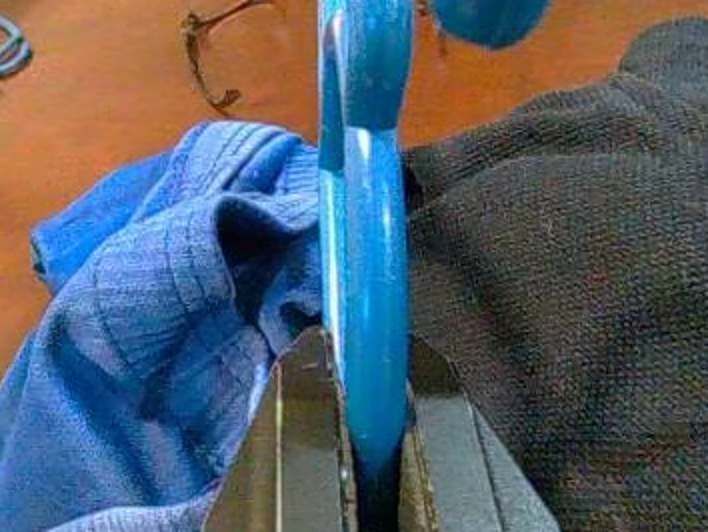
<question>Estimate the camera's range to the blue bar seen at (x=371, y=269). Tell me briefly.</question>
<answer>Approximately 8.1 cm.</answer>
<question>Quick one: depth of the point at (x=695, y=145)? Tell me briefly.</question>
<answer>That's 13.1 cm.</answer>
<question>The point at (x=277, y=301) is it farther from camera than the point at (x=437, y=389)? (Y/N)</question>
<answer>Y</answer>
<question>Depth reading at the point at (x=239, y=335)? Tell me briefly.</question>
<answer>Its depth is about 19.8 cm.</answer>
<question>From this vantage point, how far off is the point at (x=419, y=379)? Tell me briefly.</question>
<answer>Approximately 9.0 cm.</answer>
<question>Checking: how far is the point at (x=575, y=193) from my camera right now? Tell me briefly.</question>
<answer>It's 13.3 cm away.</answer>
